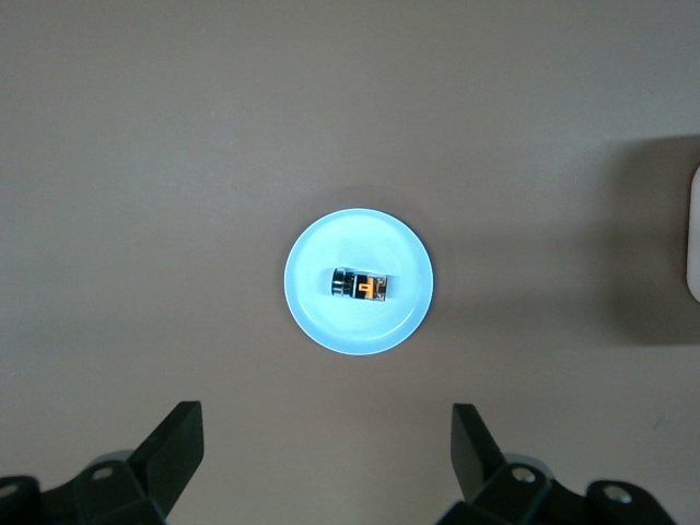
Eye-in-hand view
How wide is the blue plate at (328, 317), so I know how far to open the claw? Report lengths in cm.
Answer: 18.7 cm.
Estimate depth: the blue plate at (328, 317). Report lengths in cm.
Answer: 55.4 cm.
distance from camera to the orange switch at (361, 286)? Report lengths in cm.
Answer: 51.1 cm.
